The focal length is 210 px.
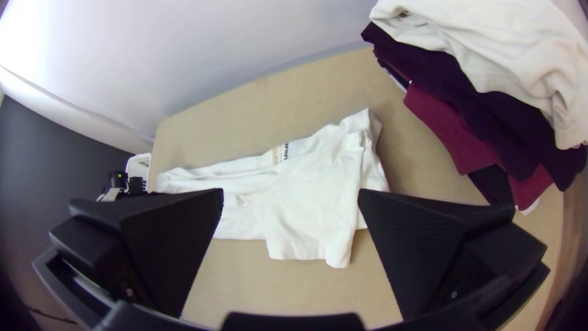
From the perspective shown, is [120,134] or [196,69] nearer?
[196,69]

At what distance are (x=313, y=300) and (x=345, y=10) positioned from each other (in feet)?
1.79

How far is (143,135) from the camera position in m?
1.05

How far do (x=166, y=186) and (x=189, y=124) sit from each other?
21.6cm

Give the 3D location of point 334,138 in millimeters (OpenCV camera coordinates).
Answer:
(62, -4, 329)

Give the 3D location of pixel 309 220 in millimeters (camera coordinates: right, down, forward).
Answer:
(24, 129, 325)

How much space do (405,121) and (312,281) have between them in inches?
12.03

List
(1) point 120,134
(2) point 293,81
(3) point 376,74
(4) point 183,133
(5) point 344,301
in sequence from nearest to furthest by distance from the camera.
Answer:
(5) point 344,301, (3) point 376,74, (2) point 293,81, (4) point 183,133, (1) point 120,134

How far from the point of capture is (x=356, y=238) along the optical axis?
0.947 ft

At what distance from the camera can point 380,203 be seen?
3.34 inches

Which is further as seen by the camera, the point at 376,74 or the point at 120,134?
the point at 120,134

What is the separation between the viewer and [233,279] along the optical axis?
371 mm

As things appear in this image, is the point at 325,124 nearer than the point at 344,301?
No

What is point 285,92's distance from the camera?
452 millimetres

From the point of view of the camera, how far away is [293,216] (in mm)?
343

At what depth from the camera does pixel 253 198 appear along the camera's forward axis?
0.41 m

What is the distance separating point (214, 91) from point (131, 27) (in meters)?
0.36

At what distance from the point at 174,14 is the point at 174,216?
0.48 metres

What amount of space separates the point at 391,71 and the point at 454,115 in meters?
0.12

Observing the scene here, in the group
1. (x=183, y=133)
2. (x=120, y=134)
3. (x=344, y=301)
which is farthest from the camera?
(x=120, y=134)

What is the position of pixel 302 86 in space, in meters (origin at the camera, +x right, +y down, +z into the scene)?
(0.016, -0.113, 0.434)

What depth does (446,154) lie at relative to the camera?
25.6 cm

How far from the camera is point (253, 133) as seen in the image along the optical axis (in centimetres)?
46.2
